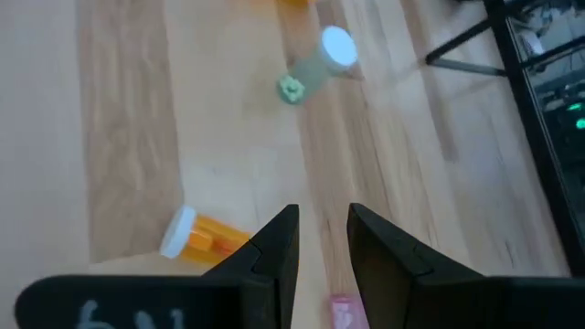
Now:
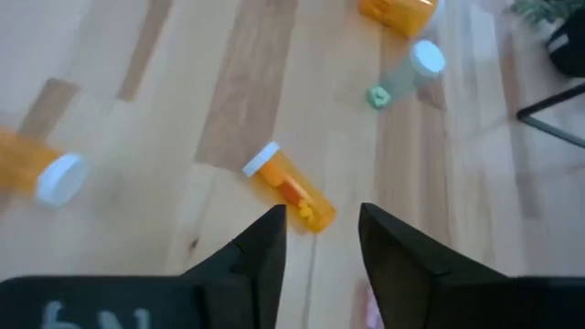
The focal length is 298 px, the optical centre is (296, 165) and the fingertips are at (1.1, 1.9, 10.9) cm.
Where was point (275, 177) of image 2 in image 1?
[202, 241]
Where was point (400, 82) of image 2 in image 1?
[313, 70]
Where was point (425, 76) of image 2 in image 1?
[338, 70]
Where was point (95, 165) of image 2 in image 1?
out of view
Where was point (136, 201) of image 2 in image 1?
out of view
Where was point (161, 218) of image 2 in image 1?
out of view
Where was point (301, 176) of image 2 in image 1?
[232, 227]
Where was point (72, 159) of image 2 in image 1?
out of view
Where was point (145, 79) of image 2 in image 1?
out of view
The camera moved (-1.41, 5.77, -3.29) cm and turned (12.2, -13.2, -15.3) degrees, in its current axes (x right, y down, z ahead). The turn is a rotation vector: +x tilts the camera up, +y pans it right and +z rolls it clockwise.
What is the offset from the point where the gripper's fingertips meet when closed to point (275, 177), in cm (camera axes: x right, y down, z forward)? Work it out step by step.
Match in image 1: (202, 241)
Lens distortion: small
Corrected for the turn = (202, 241) rotated by (-12.2, 13.2, 15.3) degrees = (244, 287)
Disparity in y = 287 − 177 = 110 px
Pixels from centre = 287 − 165 = 122 px
Depth = (focal length × move down − pixels from centre × move ahead) ÷ disparity = (298 × 5.77 − 122 × (-3.29)) ÷ 110 = (1719.46 − (-401.38)) ÷ 110 = 2120.84 ÷ 110 = 19.3 cm
Right of the camera = (x − centre x) × depth ÷ focal length = (275 − 296) × 19.3 ÷ 298 = -1.4 cm
Down from the camera = (y − centre y) × depth ÷ focal length = (177 − 165) × 19.3 ÷ 298 = 0.8 cm
From the fingertips = (right, down, depth) − fingertips = (-1.4, 0.8, 19.3) − (1.1, 1.9, 10.9) = (-2.5, -1.1, 8.4) cm
If I closed now, would that point be between the fingertips? no
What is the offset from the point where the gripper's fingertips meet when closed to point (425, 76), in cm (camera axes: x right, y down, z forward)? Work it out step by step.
Match in image 1: (338, 70)
Lens distortion: small
Corrected for the turn = (338, 70) rotated by (-12.2, 13.2, 15.3) degrees = (424, 156)
Disparity in y = 156 − 76 = 80 px
Pixels from centre = 156 − 165 = -9 px
Depth = (focal length × move down − pixels from centre × move ahead) ÷ disparity = (298 × 5.77 − (-9) × (-3.29)) ÷ 80 = (1719.46 − 29.61) ÷ 80 = 1689.85 ÷ 80 = 21.1 cm
Right of the camera = (x − centre x) × depth ÷ focal length = (425 − 296) × 21.1 ÷ 298 = 9.1 cm
Down from the camera = (y − centre y) × depth ÷ focal length = (76 − 165) × 21.1 ÷ 298 = -6.3 cm
From the fingertips = (right, down, depth) − fingertips = (9.1, -6.3, 21.1) − (1.1, 1.9, 10.9) = (8.0, -8.2, 10.2) cm
If I closed now, would that point be between the fingertips? no
